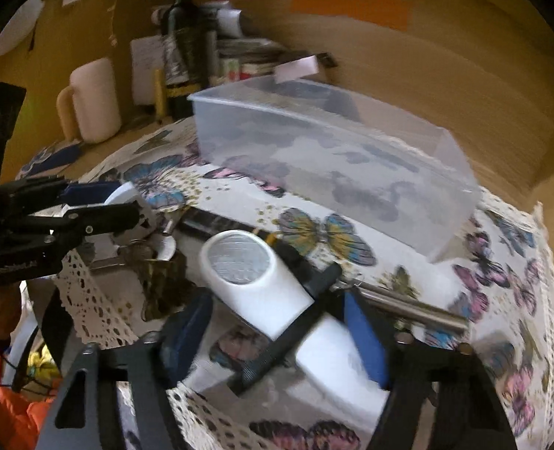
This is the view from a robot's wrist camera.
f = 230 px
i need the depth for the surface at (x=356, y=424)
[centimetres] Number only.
7.9
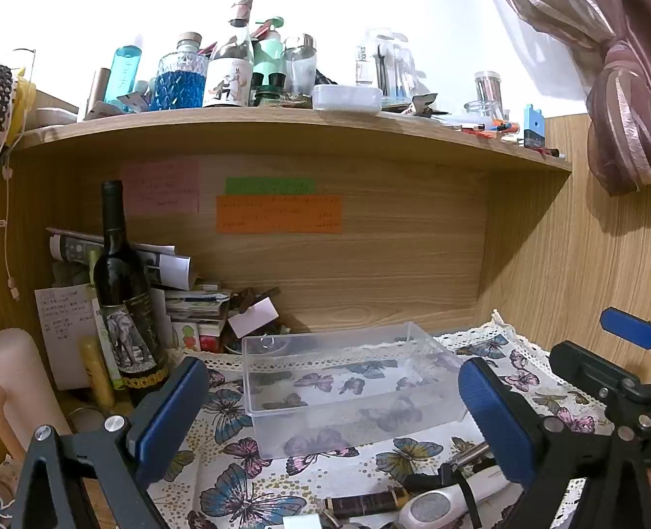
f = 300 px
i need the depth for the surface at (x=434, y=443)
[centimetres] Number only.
28.1
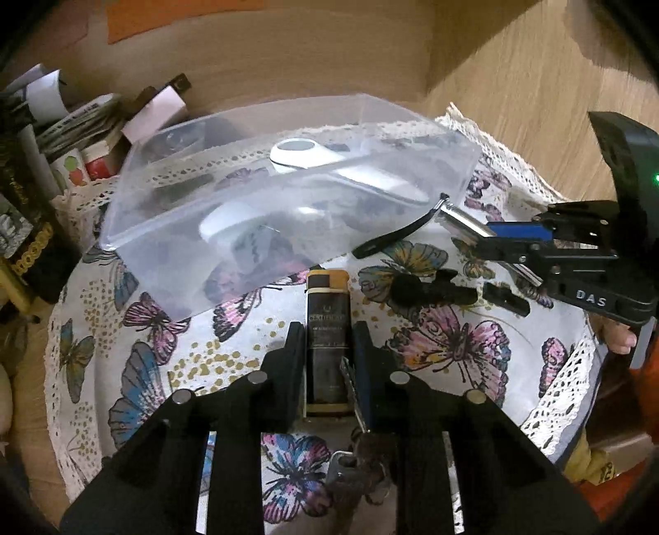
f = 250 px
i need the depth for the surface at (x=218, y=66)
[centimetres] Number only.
22.7
